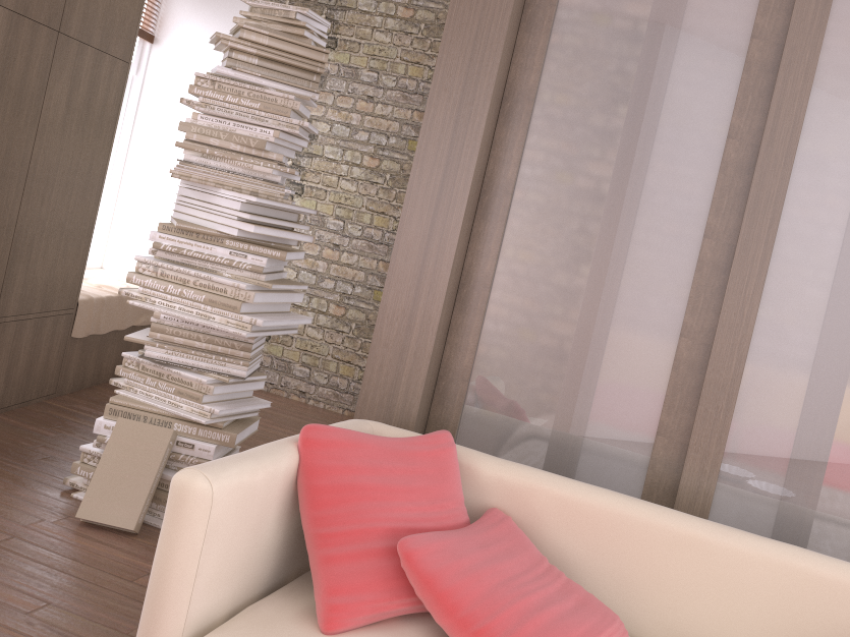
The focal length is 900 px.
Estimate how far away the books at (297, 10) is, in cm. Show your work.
Endpoints: (242, 0), (330, 23)
Physical span ≈ 37.7 cm
Span in pixels = √((330 - 242)² + (23 - 0)²) = 91 px
Distance = focal length × physical span / span in pixels = 900 × 37.7 / 91 = 372.9 cm
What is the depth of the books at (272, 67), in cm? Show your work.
Endpoints: (224, 52), (321, 78)
Physical span ≈ 41.3 cm
Span in pixels = √((321 - 224)² + (78 - 52)²) = 100 px
Distance = focal length × physical span / span in pixels = 900 × 41.3 / 100 = 371.7 cm
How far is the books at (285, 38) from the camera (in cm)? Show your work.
Endpoints: (233, 29), (327, 52)
Physical span ≈ 39.8 cm
Span in pixels = √((327 - 233)² + (52 - 29)²) = 97 px
Distance = focal length × physical span / span in pixels = 900 × 39.8 / 97 = 369.3 cm
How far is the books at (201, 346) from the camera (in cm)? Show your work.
Endpoints: (140, 336), (263, 346)
Physical span ≈ 50.6 cm
Span in pixels = √((263 - 140)² + (346 - 336)²) = 123 px
Distance = focal length × physical span / span in pixels = 900 × 50.6 / 123 = 370.2 cm
